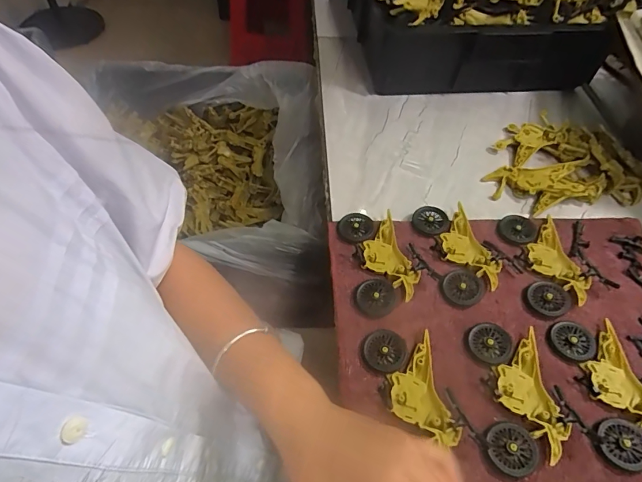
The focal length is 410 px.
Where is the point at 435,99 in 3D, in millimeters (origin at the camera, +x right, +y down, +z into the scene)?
(165, -202, 585)

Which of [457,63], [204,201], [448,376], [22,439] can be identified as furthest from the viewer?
[204,201]

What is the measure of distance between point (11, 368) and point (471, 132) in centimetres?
53.1

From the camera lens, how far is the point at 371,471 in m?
0.226

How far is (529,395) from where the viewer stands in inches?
13.00

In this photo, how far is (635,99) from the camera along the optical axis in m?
0.603

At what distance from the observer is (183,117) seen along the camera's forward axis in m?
0.808

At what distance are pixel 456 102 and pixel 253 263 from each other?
36.4cm

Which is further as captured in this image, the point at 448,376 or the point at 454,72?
the point at 454,72

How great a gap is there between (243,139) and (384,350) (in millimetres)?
575

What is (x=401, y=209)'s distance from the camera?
459mm

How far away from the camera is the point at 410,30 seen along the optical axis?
48.8 cm

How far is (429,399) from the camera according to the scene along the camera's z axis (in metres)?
0.325

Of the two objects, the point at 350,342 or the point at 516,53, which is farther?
the point at 516,53

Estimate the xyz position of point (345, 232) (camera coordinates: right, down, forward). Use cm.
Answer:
(2.6, -0.9, 42.6)

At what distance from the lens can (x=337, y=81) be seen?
60.7 cm

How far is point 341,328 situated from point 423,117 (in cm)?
33.4

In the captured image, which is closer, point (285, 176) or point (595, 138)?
point (595, 138)

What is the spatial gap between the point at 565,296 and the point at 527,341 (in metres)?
0.068

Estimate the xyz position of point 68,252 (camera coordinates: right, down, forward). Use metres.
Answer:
(-0.125, 0.006, 0.202)

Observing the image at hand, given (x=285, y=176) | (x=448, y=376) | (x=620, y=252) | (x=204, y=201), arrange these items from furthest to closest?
(x=204, y=201), (x=285, y=176), (x=620, y=252), (x=448, y=376)

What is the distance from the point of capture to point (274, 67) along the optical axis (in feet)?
2.452

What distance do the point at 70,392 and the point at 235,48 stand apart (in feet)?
6.617
